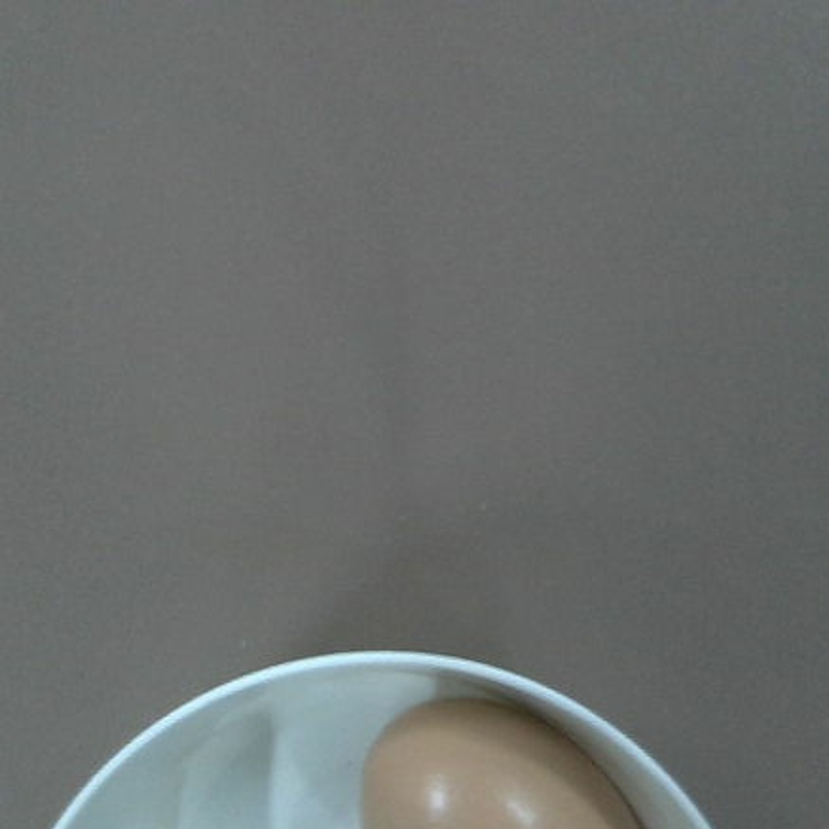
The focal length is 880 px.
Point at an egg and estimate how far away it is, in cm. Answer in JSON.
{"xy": [490, 814], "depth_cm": 14.3}
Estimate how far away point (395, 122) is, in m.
0.186
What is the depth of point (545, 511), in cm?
18.3
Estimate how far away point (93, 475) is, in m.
0.184
